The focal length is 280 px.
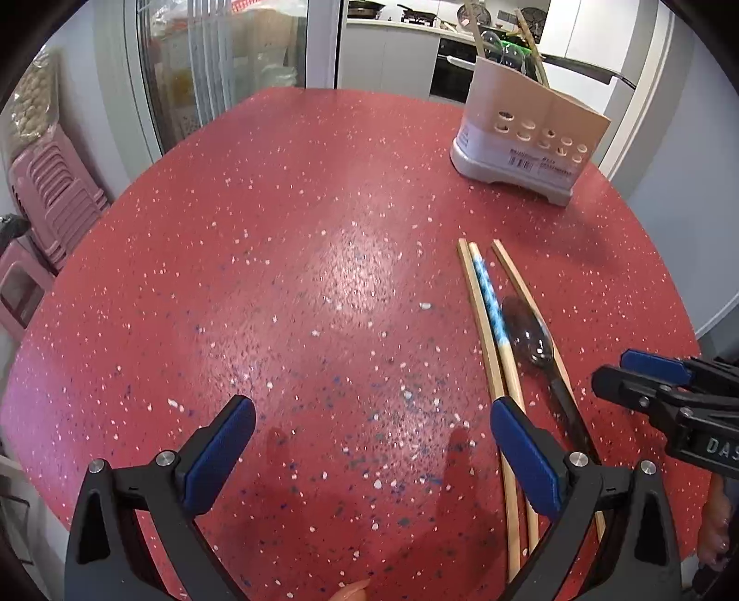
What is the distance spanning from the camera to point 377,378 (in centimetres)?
14.3

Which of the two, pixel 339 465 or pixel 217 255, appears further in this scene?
pixel 217 255

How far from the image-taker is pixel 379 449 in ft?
0.408

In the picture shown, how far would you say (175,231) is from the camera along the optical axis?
19.0 cm

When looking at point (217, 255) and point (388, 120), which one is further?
point (388, 120)

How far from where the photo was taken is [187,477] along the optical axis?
0.058 meters

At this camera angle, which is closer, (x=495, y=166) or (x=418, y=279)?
(x=418, y=279)

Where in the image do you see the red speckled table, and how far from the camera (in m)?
[299, 259], 0.181 m

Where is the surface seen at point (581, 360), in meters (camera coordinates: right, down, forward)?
(0.146, 0.031, 0.160)

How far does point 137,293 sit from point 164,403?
93mm

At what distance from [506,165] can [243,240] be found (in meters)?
0.262

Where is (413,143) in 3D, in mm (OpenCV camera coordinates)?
(50, -212, 302)

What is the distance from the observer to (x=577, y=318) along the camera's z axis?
17.9 centimetres

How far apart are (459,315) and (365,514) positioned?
0.405 ft

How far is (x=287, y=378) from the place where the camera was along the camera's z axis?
139mm

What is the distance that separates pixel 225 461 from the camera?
0.079 metres

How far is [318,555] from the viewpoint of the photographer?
9.3cm

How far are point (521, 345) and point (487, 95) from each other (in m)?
0.226
